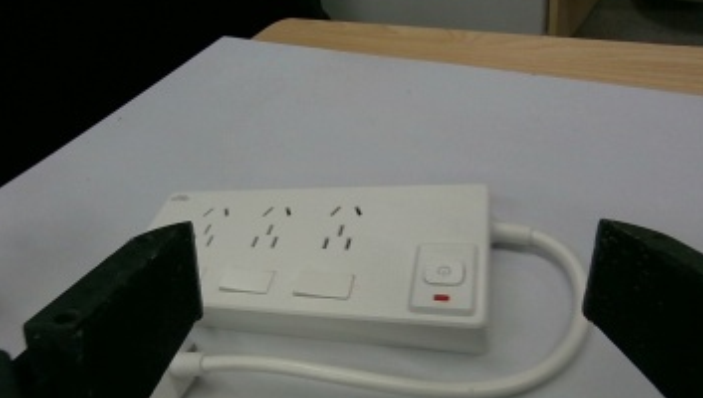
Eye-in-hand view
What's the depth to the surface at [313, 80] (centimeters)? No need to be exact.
about 42 centimeters
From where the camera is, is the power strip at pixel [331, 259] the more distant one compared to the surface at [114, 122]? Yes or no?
no
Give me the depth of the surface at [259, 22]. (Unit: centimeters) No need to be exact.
about 130 centimeters
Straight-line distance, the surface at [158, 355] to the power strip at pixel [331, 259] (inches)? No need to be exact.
about 6 inches
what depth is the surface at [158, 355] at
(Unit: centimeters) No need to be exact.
about 8 centimeters
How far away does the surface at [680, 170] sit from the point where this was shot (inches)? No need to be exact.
about 9 inches
